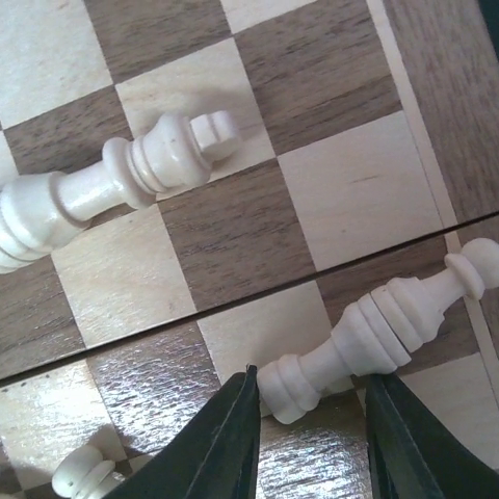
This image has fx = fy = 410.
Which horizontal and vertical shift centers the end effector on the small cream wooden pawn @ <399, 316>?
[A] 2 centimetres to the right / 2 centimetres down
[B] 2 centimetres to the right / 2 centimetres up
[B]
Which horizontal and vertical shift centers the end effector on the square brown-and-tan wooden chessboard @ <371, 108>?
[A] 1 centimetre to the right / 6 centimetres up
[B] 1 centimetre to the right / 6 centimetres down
[A]
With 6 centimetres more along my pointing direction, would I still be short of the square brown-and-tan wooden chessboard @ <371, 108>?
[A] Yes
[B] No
[B]
